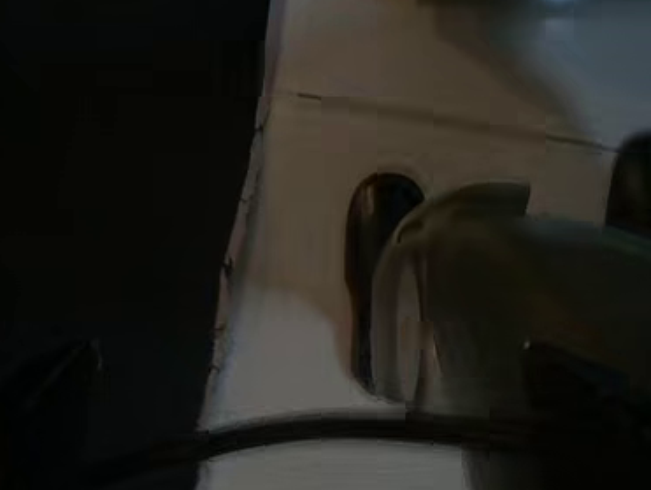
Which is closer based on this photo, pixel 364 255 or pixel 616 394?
pixel 616 394

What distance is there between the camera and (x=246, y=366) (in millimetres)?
599

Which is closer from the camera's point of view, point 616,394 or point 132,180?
point 616,394

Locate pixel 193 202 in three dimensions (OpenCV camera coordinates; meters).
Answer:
(-0.107, -0.035, 0.579)

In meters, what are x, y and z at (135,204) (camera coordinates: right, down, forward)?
(-0.153, -0.033, 0.572)

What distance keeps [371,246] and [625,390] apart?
1.630ft

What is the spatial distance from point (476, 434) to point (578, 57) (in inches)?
20.85

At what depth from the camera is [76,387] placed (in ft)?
0.33

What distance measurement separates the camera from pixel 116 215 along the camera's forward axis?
1.872ft

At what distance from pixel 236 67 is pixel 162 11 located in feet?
0.23

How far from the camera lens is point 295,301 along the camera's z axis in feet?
1.96

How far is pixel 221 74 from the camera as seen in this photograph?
56.8 centimetres

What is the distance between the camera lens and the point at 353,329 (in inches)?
23.82

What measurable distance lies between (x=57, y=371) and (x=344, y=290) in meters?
0.51

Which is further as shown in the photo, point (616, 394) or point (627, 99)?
point (627, 99)

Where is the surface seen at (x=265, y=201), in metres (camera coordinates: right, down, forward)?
(-0.049, -0.036, 0.588)

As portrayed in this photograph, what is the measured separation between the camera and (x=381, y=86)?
22.97 inches

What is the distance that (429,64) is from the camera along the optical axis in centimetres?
58.5

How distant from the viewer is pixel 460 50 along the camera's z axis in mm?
587

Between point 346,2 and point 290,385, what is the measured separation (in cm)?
31.3

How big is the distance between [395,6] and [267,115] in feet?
0.43
